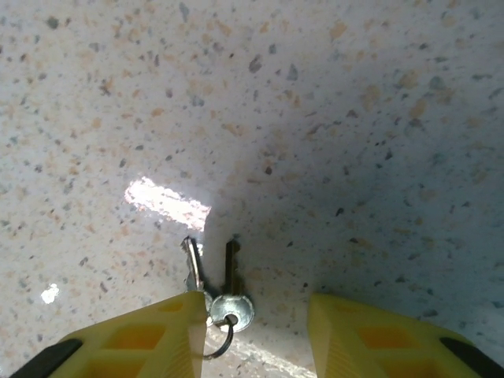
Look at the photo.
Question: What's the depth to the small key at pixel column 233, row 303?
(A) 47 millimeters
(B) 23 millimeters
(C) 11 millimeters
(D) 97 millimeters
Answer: (D) 97 millimeters

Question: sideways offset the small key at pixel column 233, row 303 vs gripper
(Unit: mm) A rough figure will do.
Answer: 8 millimeters to the left.

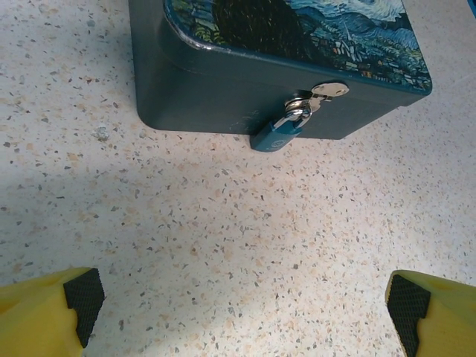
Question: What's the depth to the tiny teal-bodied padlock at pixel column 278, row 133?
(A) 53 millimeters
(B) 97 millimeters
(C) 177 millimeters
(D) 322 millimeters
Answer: (C) 177 millimeters

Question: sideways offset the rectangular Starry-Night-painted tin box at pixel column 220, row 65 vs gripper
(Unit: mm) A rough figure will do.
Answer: 9 millimeters to the left.

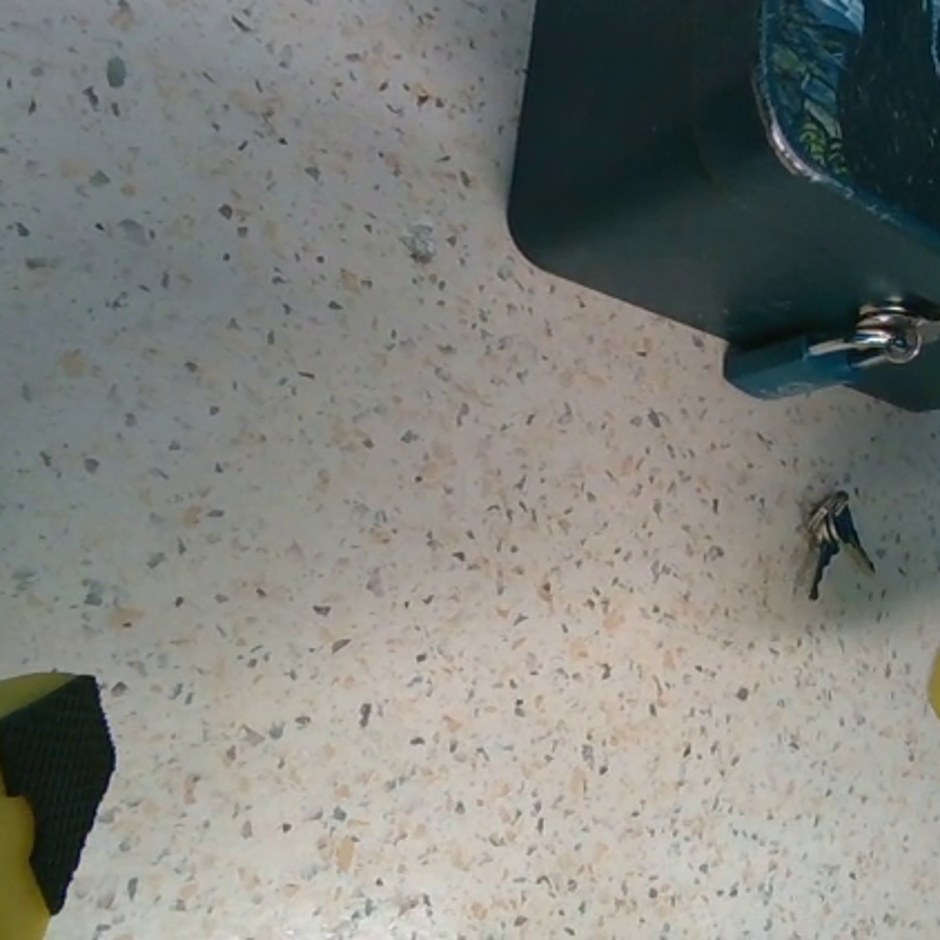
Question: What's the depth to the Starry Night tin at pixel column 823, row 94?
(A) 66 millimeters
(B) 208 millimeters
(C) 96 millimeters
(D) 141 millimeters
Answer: (D) 141 millimeters

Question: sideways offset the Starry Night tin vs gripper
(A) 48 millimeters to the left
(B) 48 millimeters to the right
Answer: (B) 48 millimeters to the right

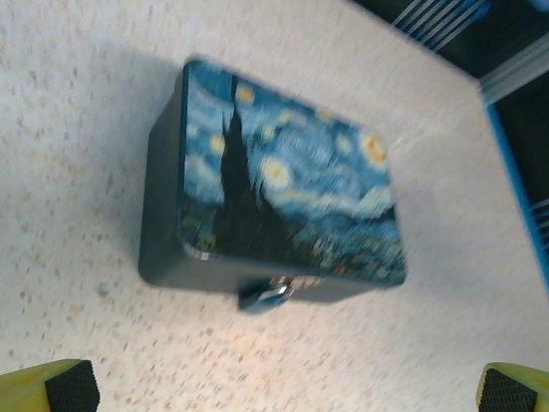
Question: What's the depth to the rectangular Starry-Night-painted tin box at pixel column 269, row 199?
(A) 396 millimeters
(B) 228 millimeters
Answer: (B) 228 millimeters

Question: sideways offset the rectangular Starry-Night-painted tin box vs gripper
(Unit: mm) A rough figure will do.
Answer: 9 millimeters to the left.

